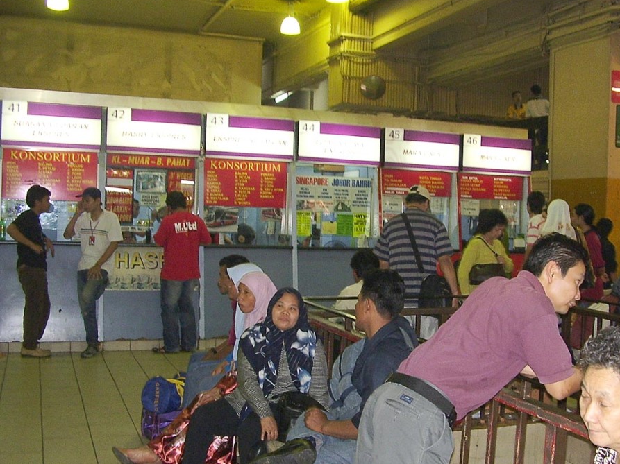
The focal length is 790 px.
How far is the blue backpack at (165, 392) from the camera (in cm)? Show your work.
Edge pixels: (140, 395), (183, 395)
Actual size ≈ 28.0 cm
Apparent size = 183 - 140 = 43 px
Distance from the camera = focal length * actual size / apparent size = 790 * 28.0 / 43 = 514.4 cm
